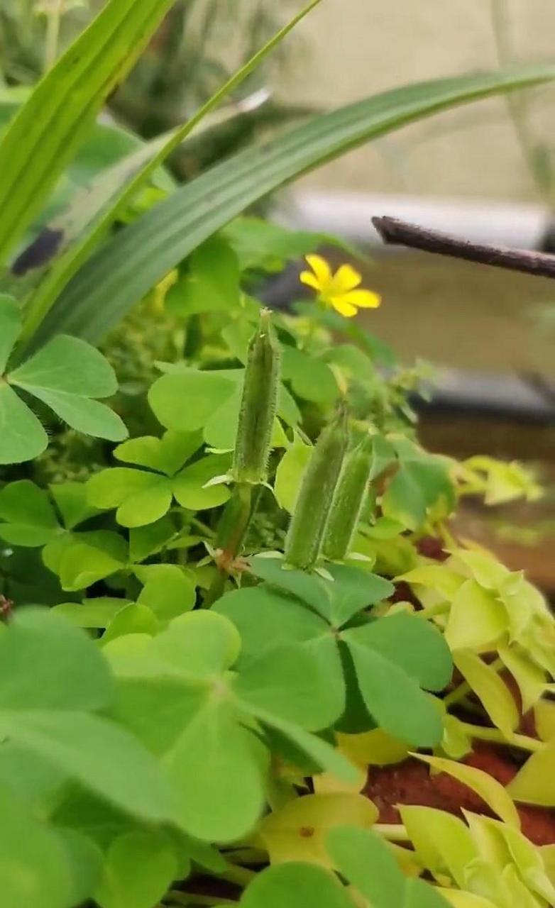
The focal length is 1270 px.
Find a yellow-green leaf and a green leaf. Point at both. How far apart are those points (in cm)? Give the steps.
Yellow-green leaf: at (312, 826), depth ≈ 11.4 cm
Green leaf: at (218, 774), depth ≈ 9.7 cm
Offset in the image plane ≈ 1.2 cm
Depth offset = 11.4 - 9.7 = 1.7 cm
Total distance = sqrt(offset in the image plane^2 + depth offset^2) = sqrt(1.2^2 + 1.7^2) = 2.1 cm
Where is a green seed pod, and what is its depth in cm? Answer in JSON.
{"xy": [257, 405], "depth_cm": 11.3}
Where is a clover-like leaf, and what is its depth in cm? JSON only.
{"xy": [363, 640], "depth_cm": 11.6}
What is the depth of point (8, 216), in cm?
16.0
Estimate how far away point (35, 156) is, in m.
0.156
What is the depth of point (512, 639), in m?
0.135
